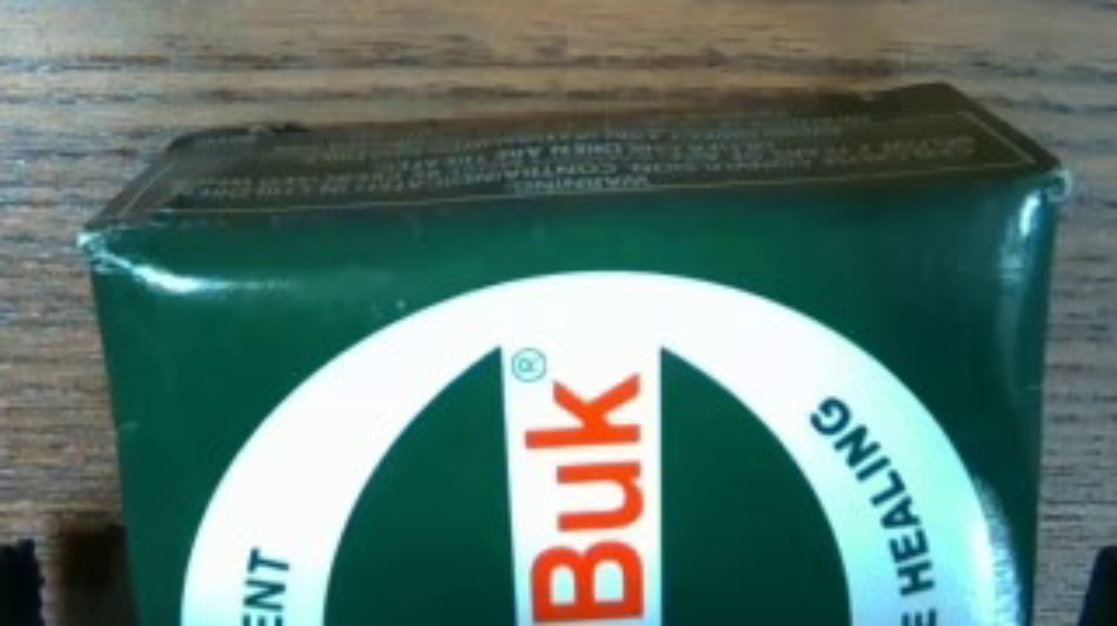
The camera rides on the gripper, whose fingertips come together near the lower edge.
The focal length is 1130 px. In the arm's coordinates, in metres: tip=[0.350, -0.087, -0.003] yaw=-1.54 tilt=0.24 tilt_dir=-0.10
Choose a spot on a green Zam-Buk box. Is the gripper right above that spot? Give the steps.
Green Zam-Buk box: pixel (579, 377)
Going straight down, the gripper lands at: (557, 603)
Error right in the image ~ 0.001 m
Error up in the image ~ 0.026 m
Image right, in the arm's axes = (cos(yaw), sin(yaw)) = (cos(-1.54), sin(-1.54)) = (0.031, -1.000)
Image up, in the arm's axes = (-sin(yaw), cos(yaw)) = (1.000, 0.031)
Move = error right * image right + error up * image up = 0.001 * (0.031, -1.000) + 0.026 * (1.000, 0.031) = (0.026, 0.000) m
New position = tip + move = (0.350, -0.087) + (0.026, 0.000) = (0.376, -0.087) m
Length of the move = sqrt(0.026**2 + 0.000**2) = 0.026 m
Lined up (within 0.02 m)? 0.026 >= 0.02, so no
